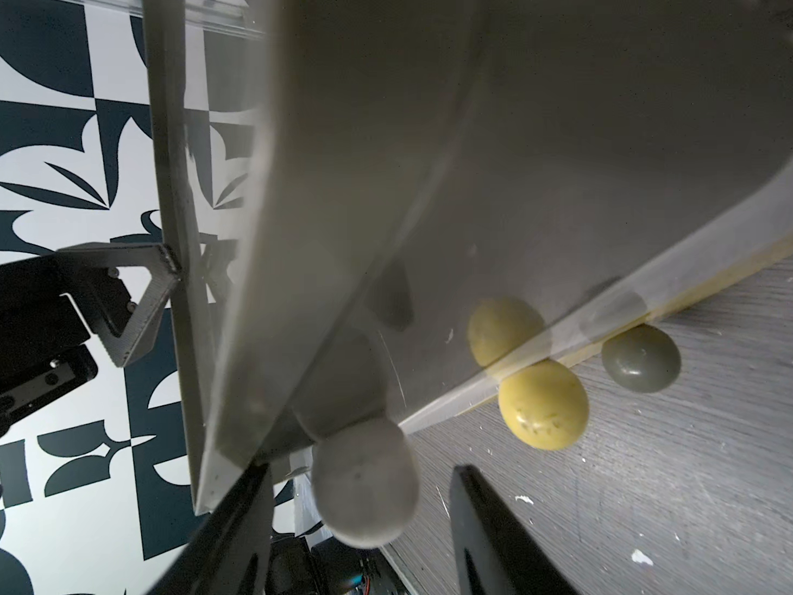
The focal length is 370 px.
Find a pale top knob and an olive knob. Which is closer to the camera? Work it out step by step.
Pale top knob: pixel (363, 489), depth: about 8.5 cm
Olive knob: pixel (641, 357), depth: about 15.7 cm
Comparison: 8.5 < 15.7
Closer to the camera: pale top knob
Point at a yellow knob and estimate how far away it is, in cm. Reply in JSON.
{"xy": [542, 405], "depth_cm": 12.4}
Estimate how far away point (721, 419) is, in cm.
17.0
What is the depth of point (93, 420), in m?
0.613
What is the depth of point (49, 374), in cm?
18.8
